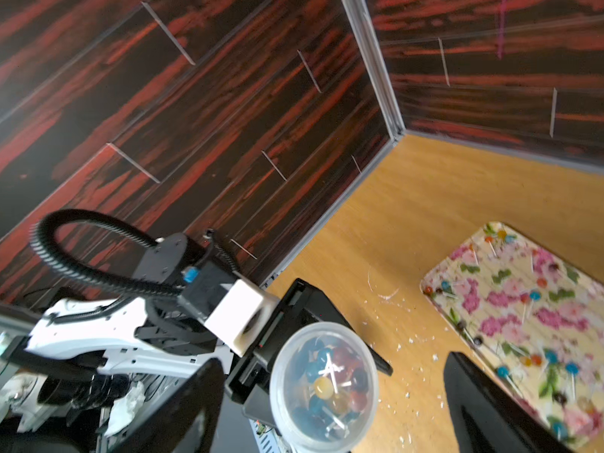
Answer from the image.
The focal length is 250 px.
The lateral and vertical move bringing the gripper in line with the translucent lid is 4 mm to the left and 42 mm down.
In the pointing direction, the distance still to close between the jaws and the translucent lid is 24 mm.
